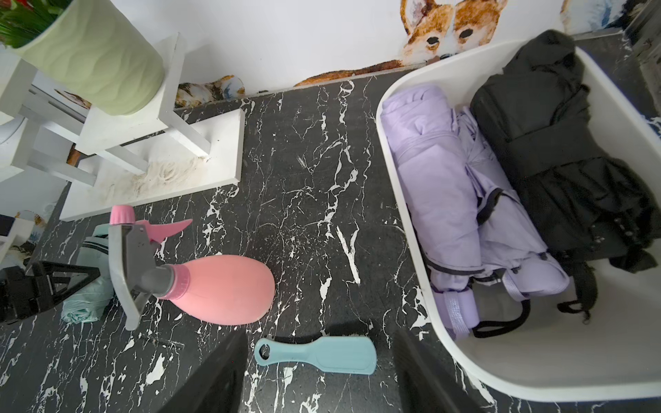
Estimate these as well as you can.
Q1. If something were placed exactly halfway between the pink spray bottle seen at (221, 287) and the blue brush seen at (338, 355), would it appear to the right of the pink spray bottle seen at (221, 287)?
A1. Yes

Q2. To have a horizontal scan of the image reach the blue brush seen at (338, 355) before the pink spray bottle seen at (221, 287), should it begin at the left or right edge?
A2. Right

